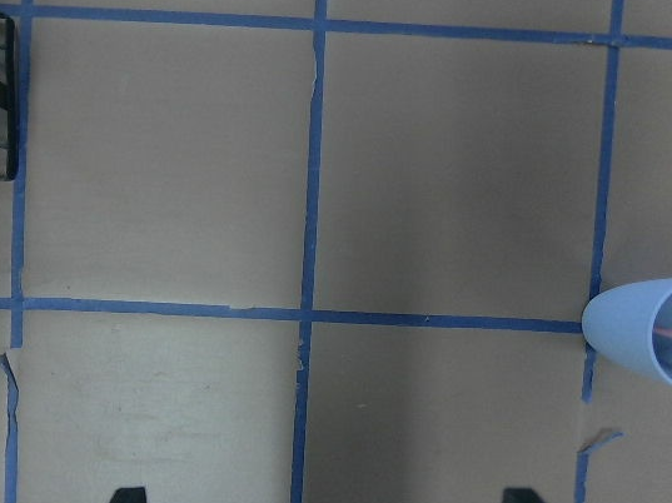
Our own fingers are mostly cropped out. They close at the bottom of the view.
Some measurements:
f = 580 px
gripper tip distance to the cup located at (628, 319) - 34 cm
